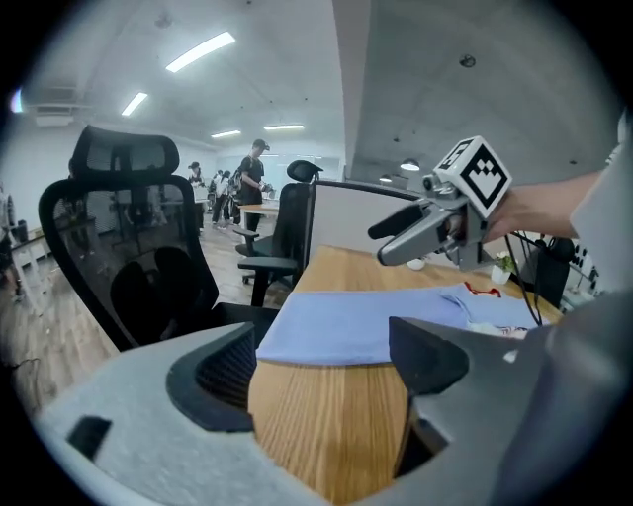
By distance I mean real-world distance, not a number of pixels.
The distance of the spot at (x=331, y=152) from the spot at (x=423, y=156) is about 319.9 cm.
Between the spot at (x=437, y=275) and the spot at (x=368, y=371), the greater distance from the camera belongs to the spot at (x=437, y=275).
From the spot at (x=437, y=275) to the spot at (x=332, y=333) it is 47.2 cm.
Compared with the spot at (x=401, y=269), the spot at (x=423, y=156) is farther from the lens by 360.0 cm.
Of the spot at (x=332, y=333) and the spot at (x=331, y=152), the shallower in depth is the spot at (x=332, y=333).
